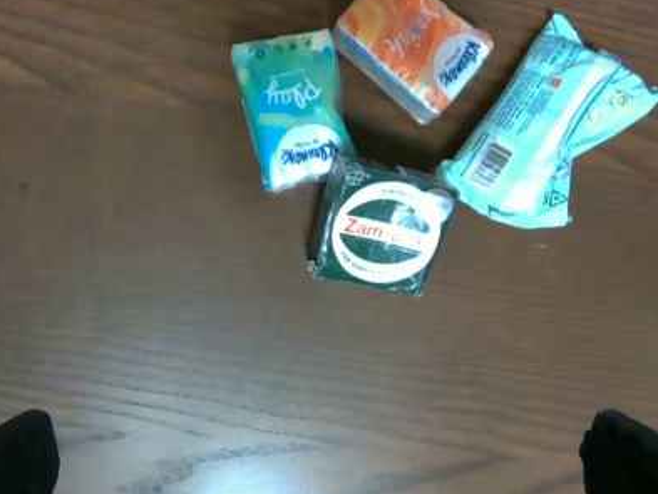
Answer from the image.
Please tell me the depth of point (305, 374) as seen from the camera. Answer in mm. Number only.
309
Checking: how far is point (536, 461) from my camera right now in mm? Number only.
329
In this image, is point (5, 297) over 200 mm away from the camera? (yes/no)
Yes.
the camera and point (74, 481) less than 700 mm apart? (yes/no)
Yes.
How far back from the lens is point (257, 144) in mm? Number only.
279
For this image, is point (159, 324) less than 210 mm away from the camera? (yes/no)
No.
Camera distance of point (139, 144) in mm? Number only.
295
